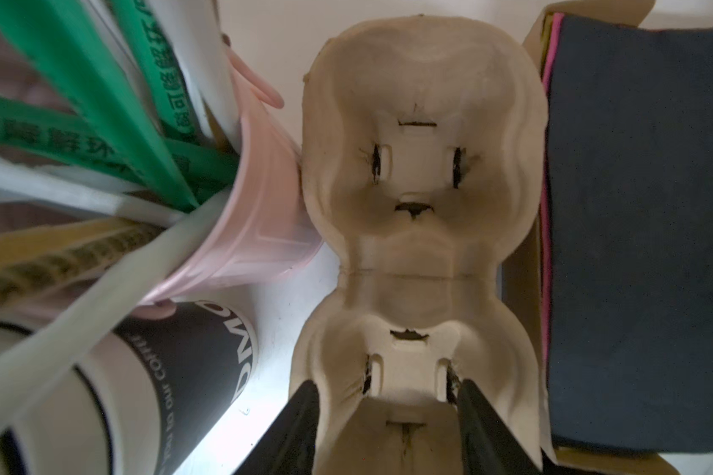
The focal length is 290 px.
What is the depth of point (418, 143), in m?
0.149
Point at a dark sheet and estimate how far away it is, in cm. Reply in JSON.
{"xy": [665, 150], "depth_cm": 14.6}
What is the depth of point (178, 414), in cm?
10.5
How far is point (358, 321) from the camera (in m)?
0.124
